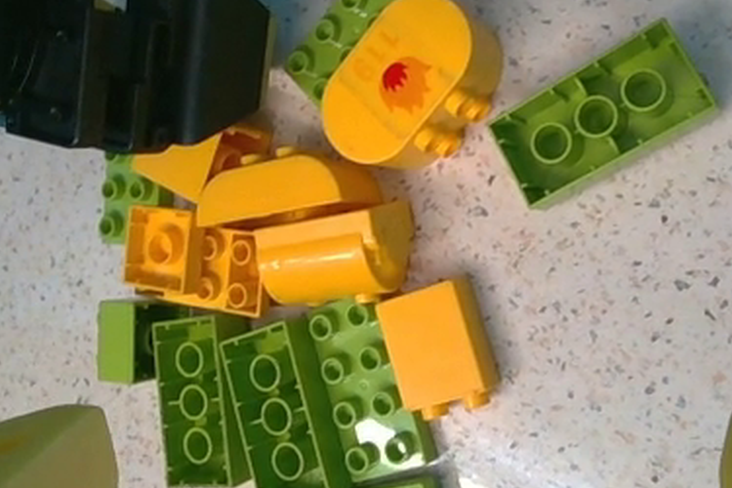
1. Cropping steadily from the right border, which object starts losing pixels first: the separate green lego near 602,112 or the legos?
the separate green lego
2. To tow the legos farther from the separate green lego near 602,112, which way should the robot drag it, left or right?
left
